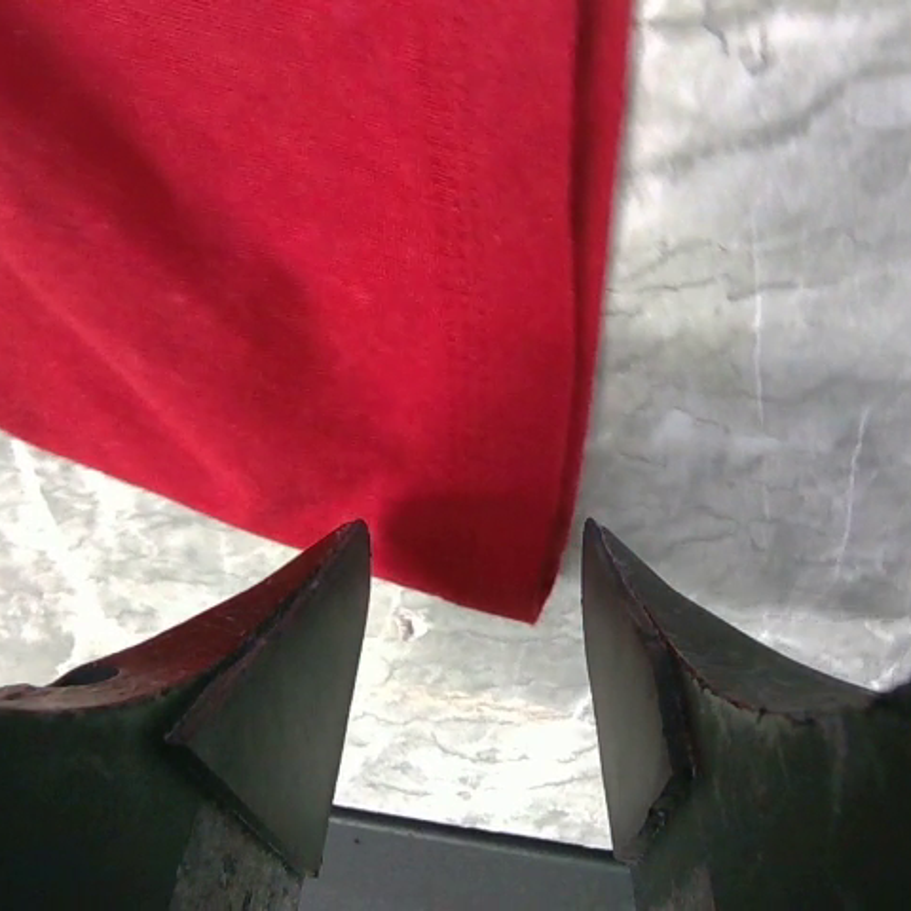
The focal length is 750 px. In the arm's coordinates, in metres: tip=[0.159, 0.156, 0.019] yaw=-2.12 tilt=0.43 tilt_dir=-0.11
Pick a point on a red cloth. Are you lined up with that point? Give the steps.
Red cloth: pixel (259, 257)
Where the gripper would land: (481, 520)
Gap right in the picture ≈ -0.041 m
Gap up in the picture ≈ 0.053 m
Picture right, in the arm's axes = (cos(yaw), sin(yaw)) = (cos(-2.12), sin(-2.12)) = (-0.522, -0.853)
Picture up, in the arm's axes = (-sin(yaw), cos(yaw)) = (0.853, -0.522)
Move = gap right × picture right + gap up × picture up = -0.041 × (-0.522, -0.853) + 0.053 × (0.853, -0.522) = (0.067, 0.007) m
Goal = tip + move = (0.159, 0.156) + (0.067, 0.007) = (0.226, 0.163) m
Length of the move = √(0.067² + 0.007²) = 0.067 m
Lined up (within 0.02 m)? 0.067 ≥ 0.02, so no
